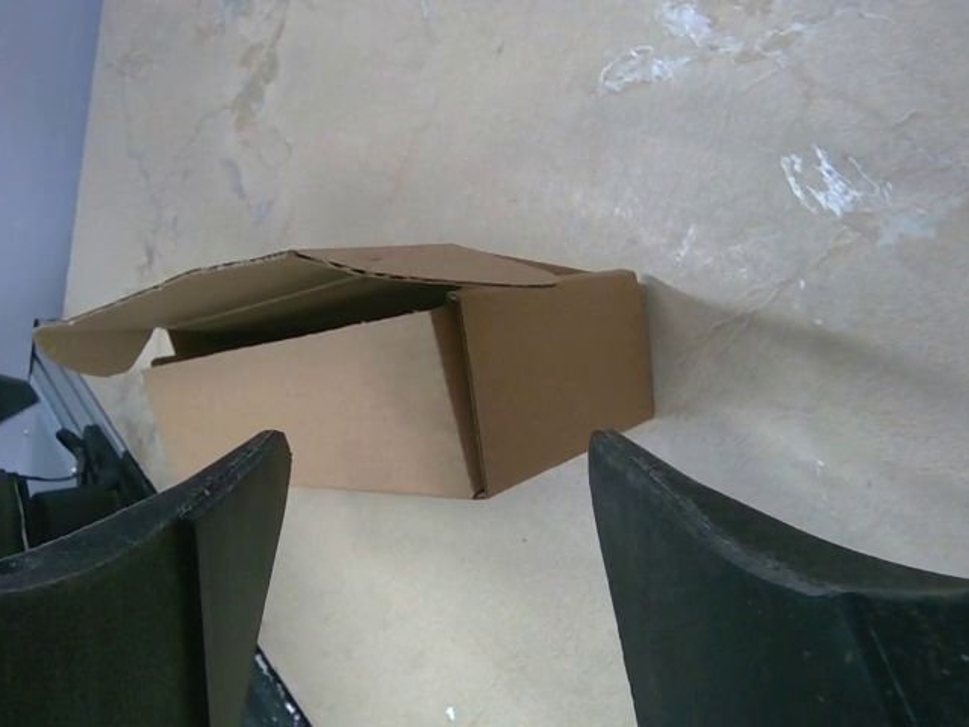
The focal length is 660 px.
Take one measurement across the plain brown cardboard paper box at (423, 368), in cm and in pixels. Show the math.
Physical size ≈ 23.2 cm
Edge pixels: (39, 343), (649, 384)
Apparent size = √((649 − 39)² + (384 − 343)²) = 611 px
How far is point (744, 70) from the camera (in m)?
0.20
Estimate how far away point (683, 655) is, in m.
0.09
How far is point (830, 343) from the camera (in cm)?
18.7
